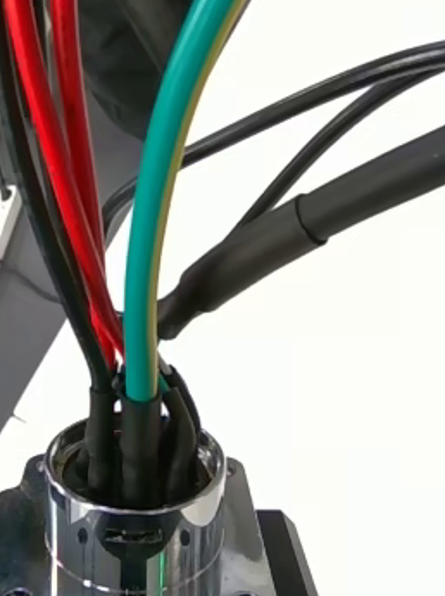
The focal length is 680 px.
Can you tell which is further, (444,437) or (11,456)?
(11,456)

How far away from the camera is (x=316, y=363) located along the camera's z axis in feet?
1.152

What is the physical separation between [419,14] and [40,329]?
1097mm

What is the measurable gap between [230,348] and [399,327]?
8.8 cm

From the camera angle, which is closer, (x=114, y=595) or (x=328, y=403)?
(x=114, y=595)

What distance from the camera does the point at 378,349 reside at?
34.2 cm

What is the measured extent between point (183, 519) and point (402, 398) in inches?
9.99

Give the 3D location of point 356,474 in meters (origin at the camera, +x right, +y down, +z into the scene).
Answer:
(0.059, 0.078, 0.320)

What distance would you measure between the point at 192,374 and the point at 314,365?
67mm

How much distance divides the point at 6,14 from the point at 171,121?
0.073 feet

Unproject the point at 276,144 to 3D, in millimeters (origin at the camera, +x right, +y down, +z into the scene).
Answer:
(34, -98, 429)

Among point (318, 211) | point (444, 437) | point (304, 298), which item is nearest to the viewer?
point (318, 211)

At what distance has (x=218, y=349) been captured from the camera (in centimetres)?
37.6

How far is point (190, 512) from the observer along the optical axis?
0.090 m

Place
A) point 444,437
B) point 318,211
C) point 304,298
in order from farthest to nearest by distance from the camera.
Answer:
1. point 304,298
2. point 444,437
3. point 318,211

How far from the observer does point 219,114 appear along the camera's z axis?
0.464 m

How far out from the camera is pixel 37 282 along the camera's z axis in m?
1.447

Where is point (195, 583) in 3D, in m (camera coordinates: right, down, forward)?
(-0.004, 0.036, 0.090)

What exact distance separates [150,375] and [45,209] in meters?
0.025

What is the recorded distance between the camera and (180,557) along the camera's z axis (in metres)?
0.090

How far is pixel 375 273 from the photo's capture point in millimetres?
362

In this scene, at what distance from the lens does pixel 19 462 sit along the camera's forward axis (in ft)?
1.282

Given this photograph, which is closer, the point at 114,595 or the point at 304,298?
the point at 114,595
